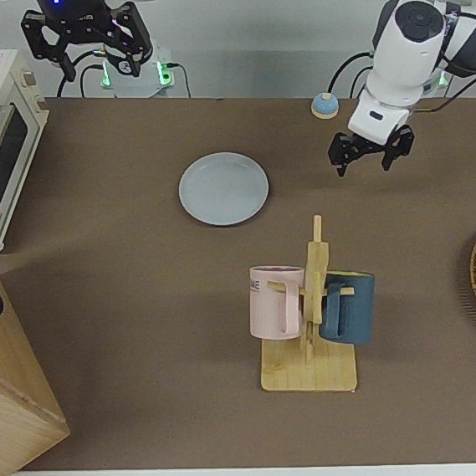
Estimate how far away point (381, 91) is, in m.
0.779
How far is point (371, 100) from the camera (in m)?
0.801
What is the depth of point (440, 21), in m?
0.706
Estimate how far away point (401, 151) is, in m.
0.952
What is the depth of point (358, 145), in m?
0.901
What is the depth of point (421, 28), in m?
0.697
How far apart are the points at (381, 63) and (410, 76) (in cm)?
4.6
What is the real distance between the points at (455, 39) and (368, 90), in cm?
14.7
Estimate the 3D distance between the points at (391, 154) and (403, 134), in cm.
4.7
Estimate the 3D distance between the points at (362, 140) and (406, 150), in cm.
10.8
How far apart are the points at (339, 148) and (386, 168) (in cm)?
13.9
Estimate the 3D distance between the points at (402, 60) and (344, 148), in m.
0.215
